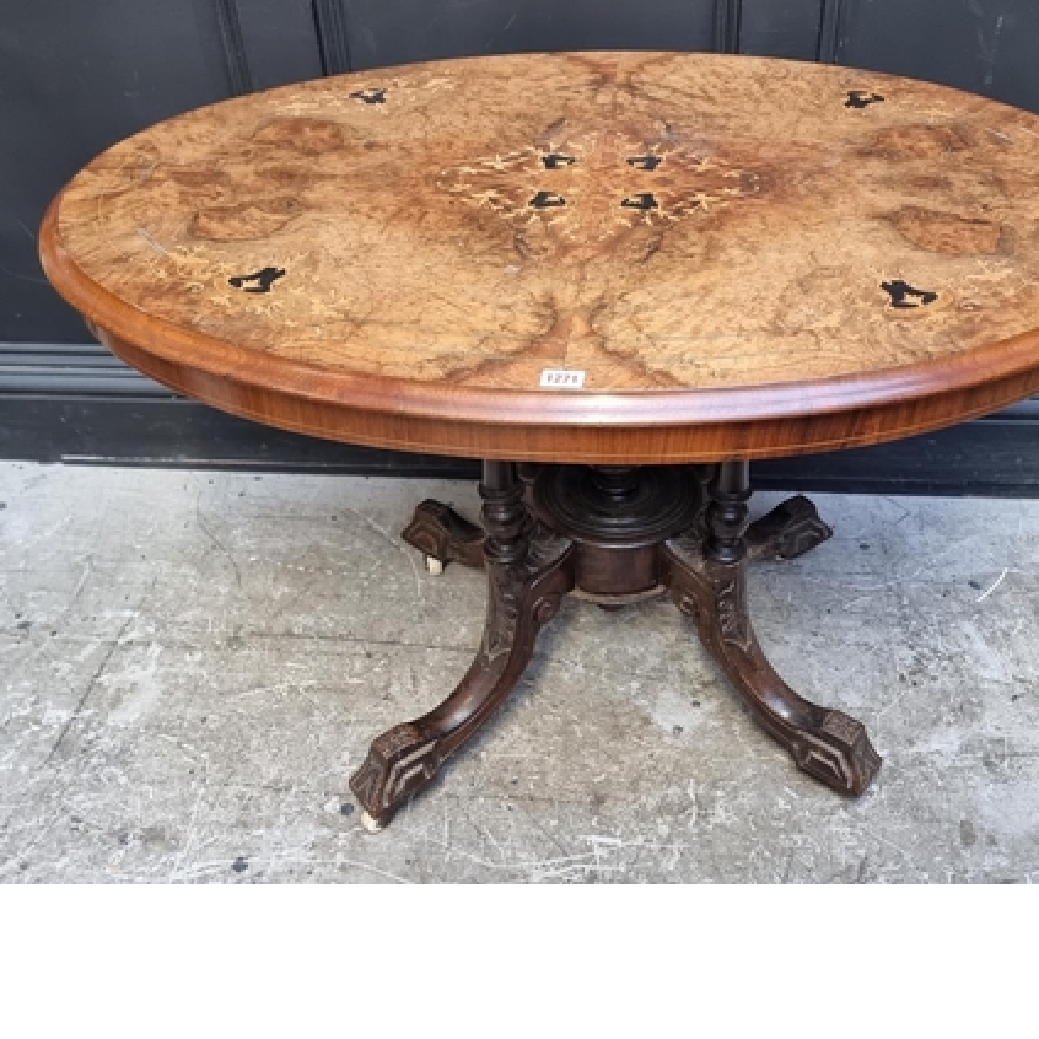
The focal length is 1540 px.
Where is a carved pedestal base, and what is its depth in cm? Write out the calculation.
Pixel: (612, 571)
Edge pixels: (377, 738), (828, 536)
Size in the image = √((828 − 377)² + (738 − 536)²) = 494 px
Physical size ≈ 63.7 cm
Depth = focal length × physical size / size in the image = 1540 × 63.7 / 494 = 198.6 cm
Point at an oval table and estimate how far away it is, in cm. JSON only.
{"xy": [610, 308], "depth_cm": 149.6}
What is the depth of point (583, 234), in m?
1.620
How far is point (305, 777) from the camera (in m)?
1.973
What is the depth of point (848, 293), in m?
1.517
